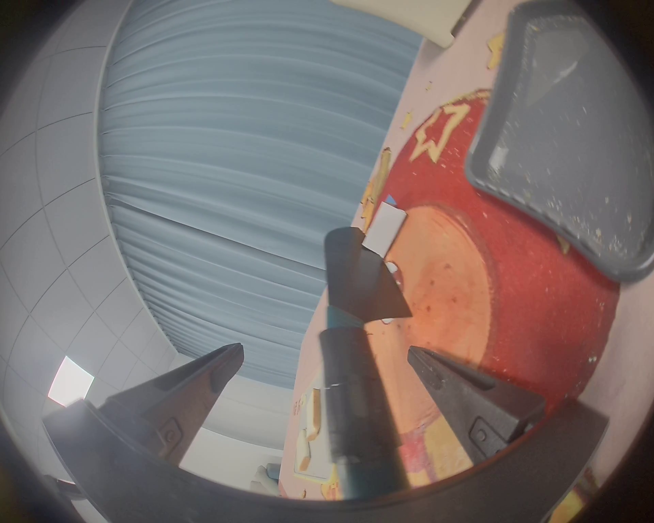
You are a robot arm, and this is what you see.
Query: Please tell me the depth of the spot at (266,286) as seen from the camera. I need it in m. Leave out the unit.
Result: 1.30
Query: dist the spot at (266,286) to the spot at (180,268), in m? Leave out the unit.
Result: 0.82
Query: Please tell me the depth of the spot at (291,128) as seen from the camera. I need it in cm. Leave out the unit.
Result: 69
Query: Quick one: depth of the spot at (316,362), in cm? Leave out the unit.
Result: 38
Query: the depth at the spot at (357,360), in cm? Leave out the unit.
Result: 8
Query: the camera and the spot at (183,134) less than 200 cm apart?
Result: Yes
